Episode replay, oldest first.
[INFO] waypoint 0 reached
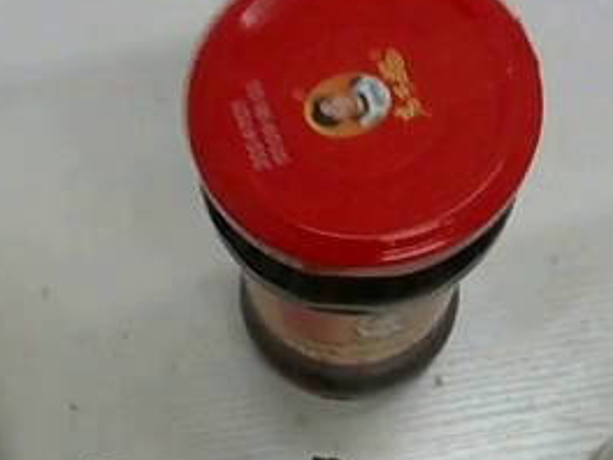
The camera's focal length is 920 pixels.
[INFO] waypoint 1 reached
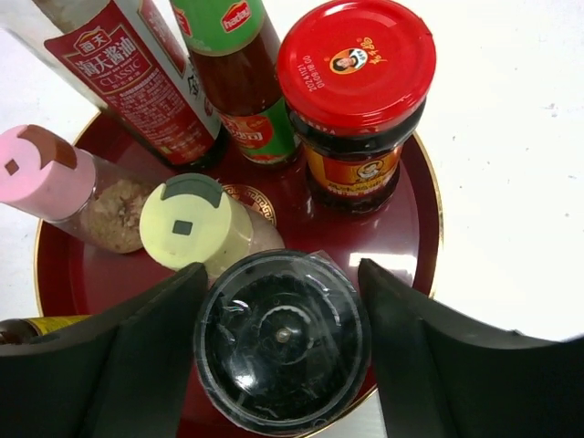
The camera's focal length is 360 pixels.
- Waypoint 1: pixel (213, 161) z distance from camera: 11 inches
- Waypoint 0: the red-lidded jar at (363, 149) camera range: 7 inches
